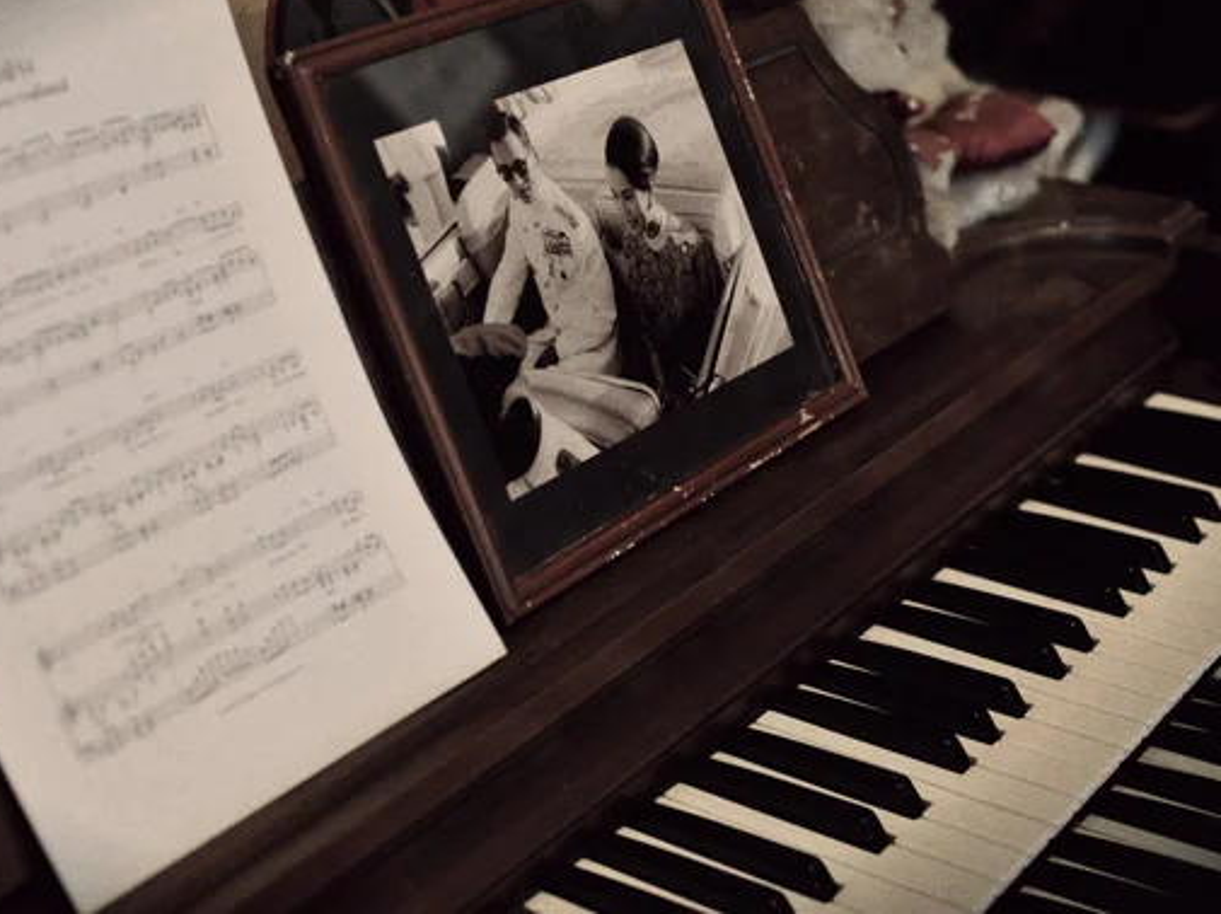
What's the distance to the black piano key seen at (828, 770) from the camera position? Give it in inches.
34.4 inches

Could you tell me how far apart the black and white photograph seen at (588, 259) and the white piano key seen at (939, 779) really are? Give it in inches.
10.4 inches

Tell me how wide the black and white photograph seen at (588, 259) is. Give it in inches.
6.1 inches

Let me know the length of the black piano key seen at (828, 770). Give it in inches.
3.5 inches

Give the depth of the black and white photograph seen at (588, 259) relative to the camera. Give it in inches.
34.5 inches

